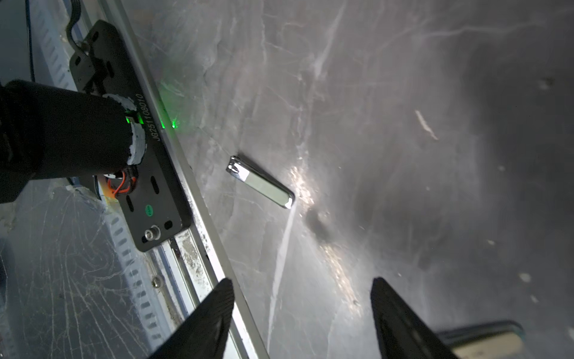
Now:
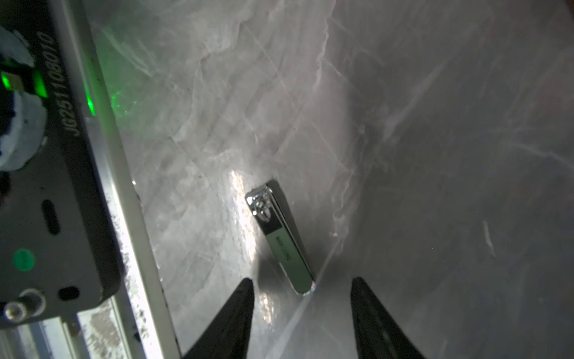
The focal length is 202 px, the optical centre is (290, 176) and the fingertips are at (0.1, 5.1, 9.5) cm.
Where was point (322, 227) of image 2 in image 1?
[291, 156]
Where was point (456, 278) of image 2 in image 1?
[405, 167]
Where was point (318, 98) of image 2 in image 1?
[267, 69]
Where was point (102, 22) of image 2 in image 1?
[159, 78]
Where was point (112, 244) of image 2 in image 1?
[183, 196]
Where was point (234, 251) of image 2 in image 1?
[243, 186]
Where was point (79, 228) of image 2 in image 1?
[166, 187]
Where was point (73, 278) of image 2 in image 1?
[169, 216]
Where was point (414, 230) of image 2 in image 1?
[357, 137]
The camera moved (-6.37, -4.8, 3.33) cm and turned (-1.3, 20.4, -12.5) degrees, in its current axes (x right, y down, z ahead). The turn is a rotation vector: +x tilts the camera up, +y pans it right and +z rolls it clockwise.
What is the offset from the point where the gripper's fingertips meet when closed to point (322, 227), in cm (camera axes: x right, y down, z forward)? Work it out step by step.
Match in image 1: (291, 156)
Lens distortion: small
Without the rotation = (291, 156) rotated by (1.3, -20.4, 12.5) degrees = (222, 143)
Parallax in x = 222 - 322 = -100 px
Pixels from centre = 222 - 290 = -68 px
Depth = (focal length × move right - pixels from centre × move ahead) / parallax = (202 × (-6.37) - (-68) × 3.33) / (-100) = (-1286.74 - (-226.44)) / (-100) = -1060.3 / (-100) = 10.6 cm
Right of the camera ≈ 1.7 cm
Down from the camera ≈ 2.5 cm
Offset = (right, down, depth) - fingertips = (1.7, 2.5, 10.6) - (0.1, 5.1, 9.5) = (1.6, -2.6, 1.1) cm
Would closing now pinch that exact spot? no
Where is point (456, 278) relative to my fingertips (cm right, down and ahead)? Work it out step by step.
Match in image 1: (405, 167)
Lens distortion: small
Without the rotation = (405, 167) rotated by (1.3, -20.4, 12.5) degrees = (323, 179)
Parallax in x = 323 - 456 = -133 px
Pixels from centre = 323 - 290 = 33 px
Depth = (focal length × move right - pixels from centre × move ahead) / parallax = (202 × (-6.37) - 33 × 3.33) / (-133) = (-1286.74 - 109.89) / (-133) = -1396.63 / (-133) = 10.5 cm
Right of the camera ≈ 8.7 cm
Down from the camera ≈ 4.9 cm
Offset = (right, down, depth) - fingertips = (8.7, 4.9, 10.5) - (0.1, 5.1, 9.5) = (8.6, -0.2, 1.0) cm
Would closing now pinch that exact spot? no
